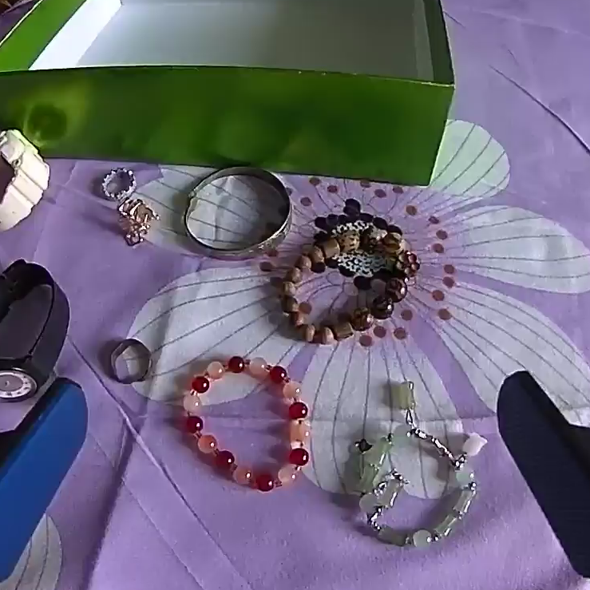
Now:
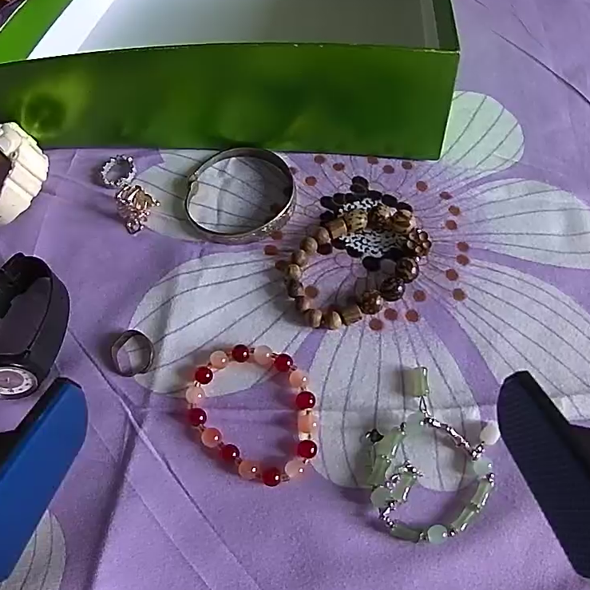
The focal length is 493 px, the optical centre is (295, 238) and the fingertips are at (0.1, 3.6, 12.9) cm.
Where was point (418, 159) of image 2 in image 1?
[409, 184]
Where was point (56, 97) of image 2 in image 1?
[58, 107]
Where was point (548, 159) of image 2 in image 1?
[531, 187]
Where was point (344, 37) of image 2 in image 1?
[344, 66]
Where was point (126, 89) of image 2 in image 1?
[127, 104]
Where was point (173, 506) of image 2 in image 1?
[169, 510]
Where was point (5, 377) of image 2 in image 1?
[4, 380]
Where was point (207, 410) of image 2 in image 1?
[204, 417]
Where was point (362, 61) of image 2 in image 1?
[358, 89]
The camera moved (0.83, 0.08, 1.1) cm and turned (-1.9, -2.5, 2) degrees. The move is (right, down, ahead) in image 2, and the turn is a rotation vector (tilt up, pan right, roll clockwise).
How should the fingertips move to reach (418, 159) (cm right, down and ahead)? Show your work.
In image 1: (409, 184)
Lens distortion: too large to triangulate
Depth by eye: about 25.9 cm
Right of the camera: about 6.7 cm
Down from the camera: about -4.3 cm
From the fingertips = (right, down, depth) - fingertips = (6.7, -4.3, 25.9) - (0.1, 3.6, 12.9) = (6.6, -7.9, 13.0) cm
Between the fingers? no
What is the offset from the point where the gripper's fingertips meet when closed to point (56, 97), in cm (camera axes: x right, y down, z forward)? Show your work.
In image 1: (58, 107)
Lens distortion: too large to triangulate
Depth by eye: about 24.8 cm
Right of the camera: about -13.6 cm
Down from the camera: about -8.1 cm
From the fingertips = (right, down, depth) - fingertips = (-13.6, -8.1, 24.8) - (0.1, 3.6, 12.9) = (-13.7, -11.7, 11.9) cm
Between the fingers? no
